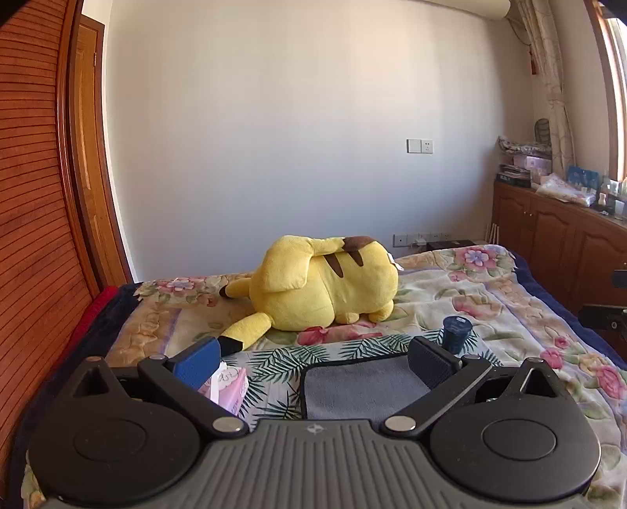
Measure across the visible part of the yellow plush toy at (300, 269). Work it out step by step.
Actual size: about 22.3 cm
Opposite edges: (293, 236), (313, 326)
Size in pixels = sqrt((313 - 293)^2 + (326 - 236)^2) = 92 px
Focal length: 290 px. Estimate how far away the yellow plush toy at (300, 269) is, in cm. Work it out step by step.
Depth = focal length * actual size / size in pixels = 290 * 22.3 / 92 = 70.3 cm
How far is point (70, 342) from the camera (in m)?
0.531
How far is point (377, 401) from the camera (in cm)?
46.0
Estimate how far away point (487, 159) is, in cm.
155.5
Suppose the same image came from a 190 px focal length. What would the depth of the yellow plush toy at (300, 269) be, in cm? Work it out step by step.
Depth = focal length * actual size / size in pixels = 190 * 22.3 / 92 = 46.1 cm
